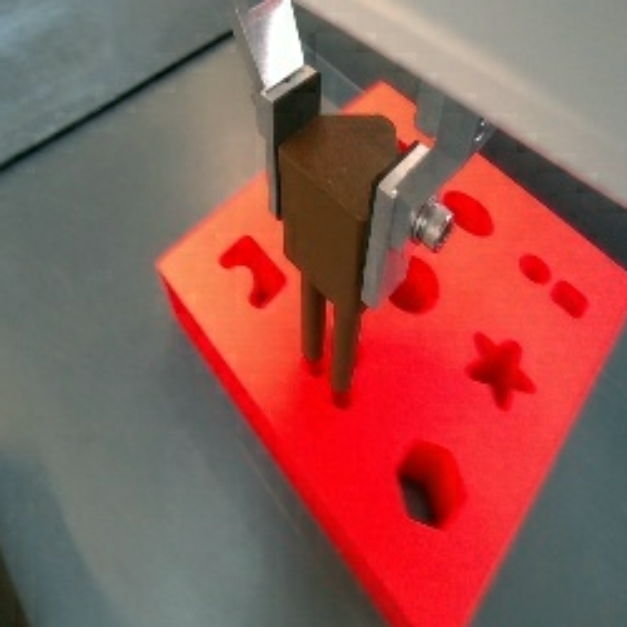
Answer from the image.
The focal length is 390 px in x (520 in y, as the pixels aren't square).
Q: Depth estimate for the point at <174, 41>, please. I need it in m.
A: About 0.414 m from the camera.
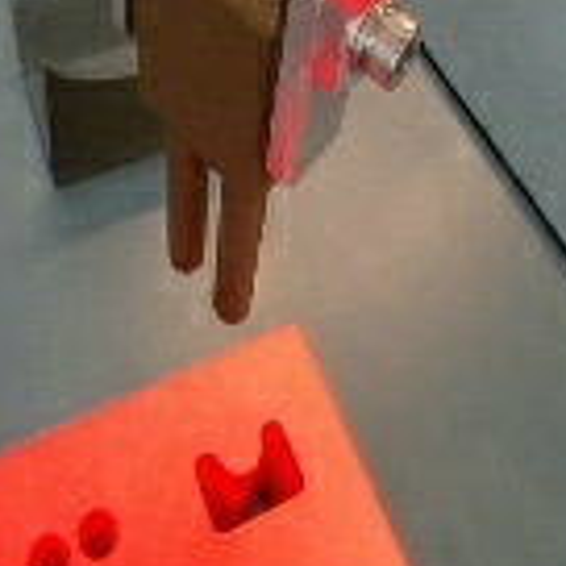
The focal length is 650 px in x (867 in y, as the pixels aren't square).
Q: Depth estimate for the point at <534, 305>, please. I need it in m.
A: About 0.418 m from the camera.
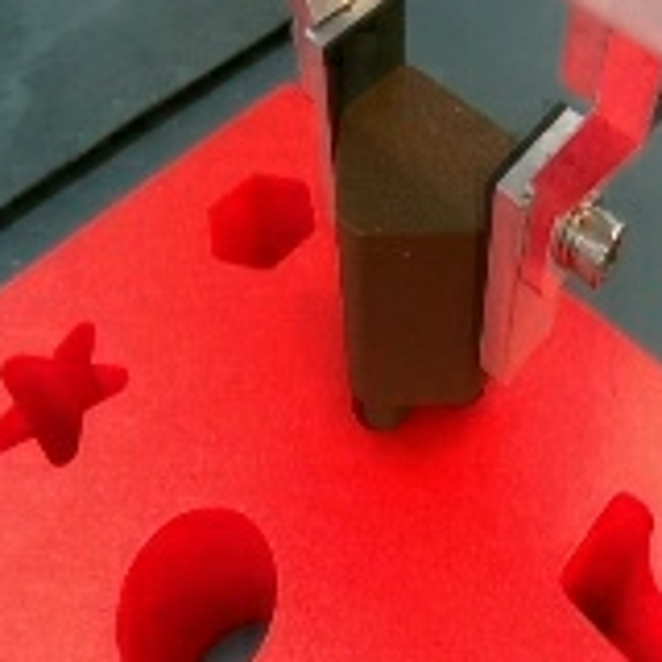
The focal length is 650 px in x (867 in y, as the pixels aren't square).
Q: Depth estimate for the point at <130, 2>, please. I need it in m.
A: About 0.330 m from the camera.
